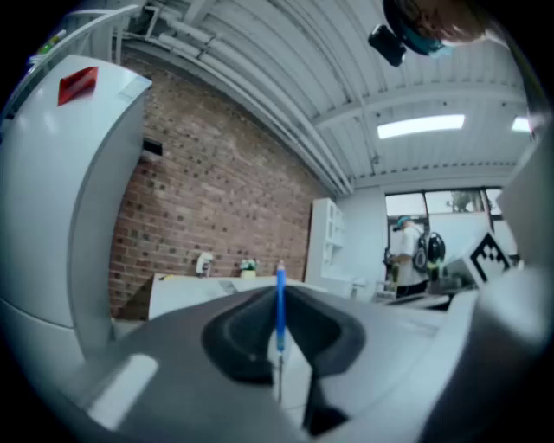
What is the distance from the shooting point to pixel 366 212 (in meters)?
2.494

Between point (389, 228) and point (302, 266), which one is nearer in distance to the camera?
point (302, 266)

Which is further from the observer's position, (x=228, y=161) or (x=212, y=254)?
(x=228, y=161)

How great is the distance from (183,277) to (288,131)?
1.887 metres

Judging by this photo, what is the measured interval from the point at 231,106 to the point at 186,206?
1.133 metres

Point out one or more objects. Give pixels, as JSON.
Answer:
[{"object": "scissors", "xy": [280, 313]}]

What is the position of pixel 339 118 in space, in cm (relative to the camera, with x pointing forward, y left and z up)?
(131.0, -78.4, 132.1)

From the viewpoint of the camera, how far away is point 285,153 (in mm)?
1665

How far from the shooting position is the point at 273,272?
1.420 m

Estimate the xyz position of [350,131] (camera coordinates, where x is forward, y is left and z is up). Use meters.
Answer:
(1.644, -1.122, 1.402)

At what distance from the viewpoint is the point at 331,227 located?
6.328ft

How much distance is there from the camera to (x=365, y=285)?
5.062 ft

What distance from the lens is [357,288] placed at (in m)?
2.190

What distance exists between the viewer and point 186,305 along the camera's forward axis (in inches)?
16.92

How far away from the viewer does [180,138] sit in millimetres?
762

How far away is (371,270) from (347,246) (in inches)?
27.30

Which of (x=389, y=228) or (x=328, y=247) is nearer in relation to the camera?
(x=328, y=247)

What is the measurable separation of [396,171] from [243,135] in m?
3.123
